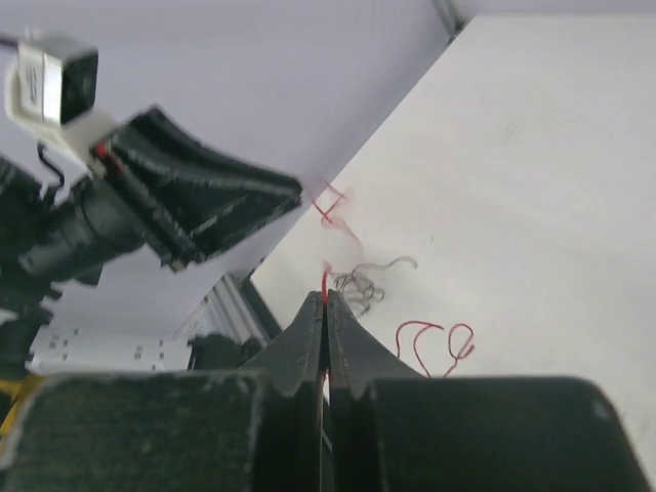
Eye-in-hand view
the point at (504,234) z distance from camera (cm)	52
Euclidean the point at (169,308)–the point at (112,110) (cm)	41
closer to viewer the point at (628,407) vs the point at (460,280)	point at (628,407)
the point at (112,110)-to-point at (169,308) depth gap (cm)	22
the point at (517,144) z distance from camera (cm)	58
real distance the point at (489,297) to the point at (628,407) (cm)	17
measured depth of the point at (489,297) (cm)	49
